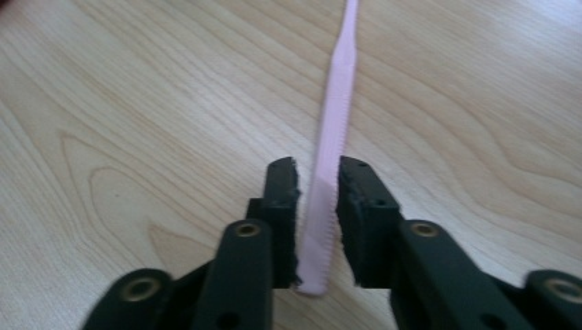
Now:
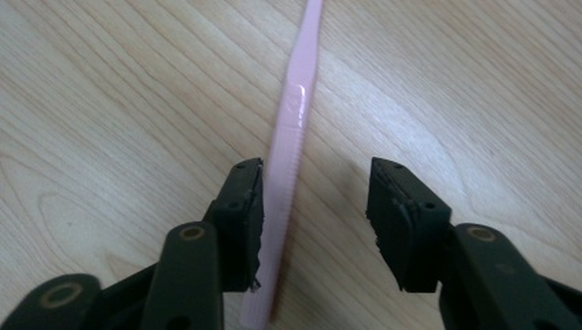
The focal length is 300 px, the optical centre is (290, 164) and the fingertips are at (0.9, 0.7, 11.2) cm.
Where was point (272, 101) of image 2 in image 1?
[319, 86]
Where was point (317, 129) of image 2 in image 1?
[361, 106]
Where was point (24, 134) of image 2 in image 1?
[92, 118]
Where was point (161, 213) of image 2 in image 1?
[213, 182]
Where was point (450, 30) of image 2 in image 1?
[456, 36]
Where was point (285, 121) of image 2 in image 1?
[332, 100]
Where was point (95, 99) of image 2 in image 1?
[163, 89]
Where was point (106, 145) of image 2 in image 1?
[168, 124]
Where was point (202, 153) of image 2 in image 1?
[257, 127]
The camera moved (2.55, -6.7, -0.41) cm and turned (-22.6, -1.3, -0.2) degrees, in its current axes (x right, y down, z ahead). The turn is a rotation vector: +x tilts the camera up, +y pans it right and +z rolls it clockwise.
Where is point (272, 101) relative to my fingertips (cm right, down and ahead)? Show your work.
In image 1: (319, 86)
Lens distortion: small
With the camera's turn undone = (319, 86) rotated by (22.6, 1.3, 0.2) degrees = (334, -64)
Parallax in y = -64 - 101 = -165 px
Pixels from centre = -64 - 164 = -228 px
Depth = (focal length * move down - pixels from centre * move ahead) / parallax = (300 * (-6.7) - (-228) * (-0.41)) / (-165) = (-2010 - 93.48) / (-165) = -2103.48 / (-165) = 12.7 cm
Right of the camera = (x - centre x) * depth / focal length = (272 - 290) * 12.7 / 300 = -0.8 cm
Down from the camera = (y - centre y) * depth / focal length = (101 - 164) * 12.7 / 300 = -2.7 cm
From the fingertips = (right, down, depth) - fingertips = (-0.8, -2.7, 12.7) - (0.9, 0.7, 11.2) = (-1.7, -3.4, 1.5) cm
Between the fingers? no
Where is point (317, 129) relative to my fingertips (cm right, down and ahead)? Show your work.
In image 1: (361, 106)
Lens distortion: small
With the camera's turn undone = (361, 106) rotated by (22.6, 1.3, 0.2) degrees = (382, -35)
Parallax in y = -35 - 129 = -164 px
Pixels from centre = -35 - 164 = -199 px
Depth = (focal length * move down - pixels from centre * move ahead) / parallax = (300 * (-6.7) - (-199) * (-0.41)) / (-164) = (-2010 - 81.59) / (-164) = -2091.59 / (-164) = 12.8 cm
Right of the camera = (x - centre x) * depth / focal length = (317 - 290) * 12.8 / 300 = 1.2 cm
Down from the camera = (y - centre y) * depth / focal length = (129 - 164) * 12.8 / 300 = -1.5 cm
From the fingertips = (right, down, depth) - fingertips = (1.2, -1.5, 12.8) - (0.9, 0.7, 11.2) = (0.3, -2.2, 1.6) cm
Between the fingers? no
